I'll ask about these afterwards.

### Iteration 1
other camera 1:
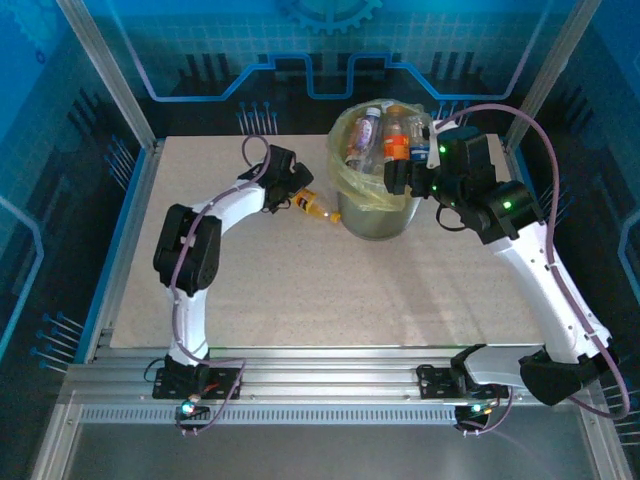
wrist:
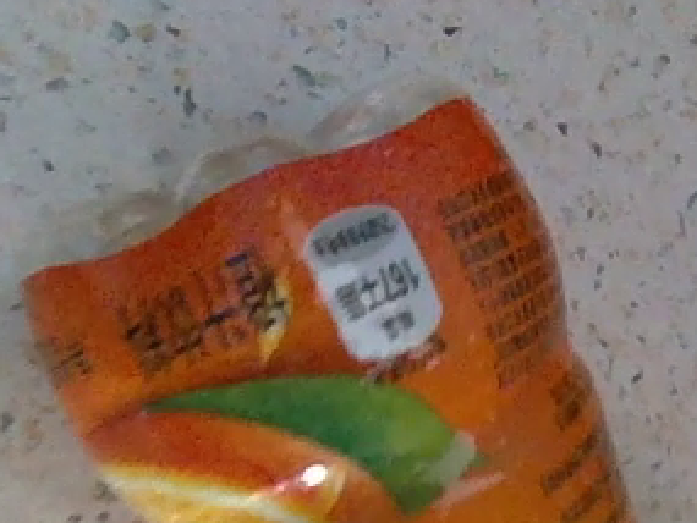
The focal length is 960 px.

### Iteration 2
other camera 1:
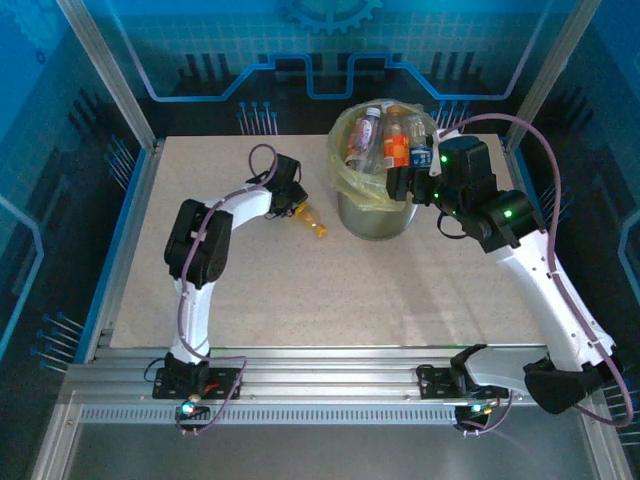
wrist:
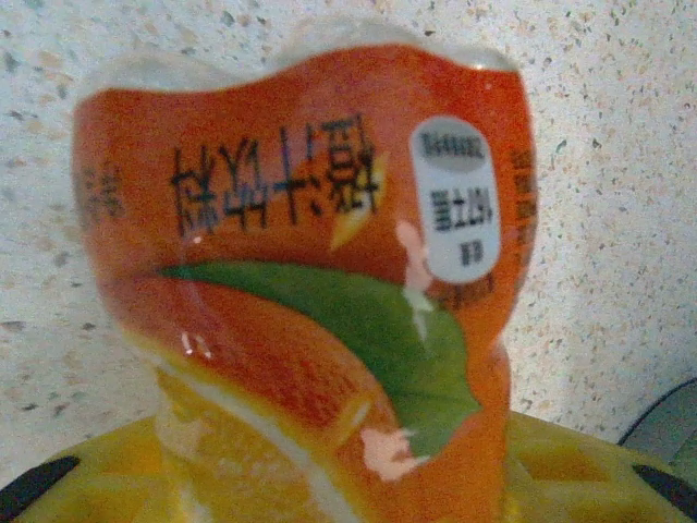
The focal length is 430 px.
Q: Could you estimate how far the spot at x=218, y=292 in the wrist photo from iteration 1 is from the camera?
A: 9.6 centimeters.
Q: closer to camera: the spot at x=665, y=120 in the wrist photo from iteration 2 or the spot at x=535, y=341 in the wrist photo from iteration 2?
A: The spot at x=535, y=341 in the wrist photo from iteration 2.
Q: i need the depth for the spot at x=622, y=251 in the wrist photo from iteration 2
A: 16.6 centimeters.
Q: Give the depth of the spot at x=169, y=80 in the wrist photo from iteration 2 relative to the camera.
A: 9.1 centimeters.
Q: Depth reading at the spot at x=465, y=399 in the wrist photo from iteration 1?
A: 9.9 centimeters.
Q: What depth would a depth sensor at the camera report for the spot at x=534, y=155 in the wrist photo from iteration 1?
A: 17.9 centimeters.
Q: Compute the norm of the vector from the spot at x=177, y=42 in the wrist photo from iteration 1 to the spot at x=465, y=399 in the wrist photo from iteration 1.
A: 8.5 centimeters.
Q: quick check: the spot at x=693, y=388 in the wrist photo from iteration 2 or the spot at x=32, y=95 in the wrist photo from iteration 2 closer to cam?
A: The spot at x=32, y=95 in the wrist photo from iteration 2.
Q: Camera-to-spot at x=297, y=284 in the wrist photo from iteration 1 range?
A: 9.4 centimeters.
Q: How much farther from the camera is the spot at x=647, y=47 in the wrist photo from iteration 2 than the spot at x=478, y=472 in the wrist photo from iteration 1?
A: 6.4 centimeters.
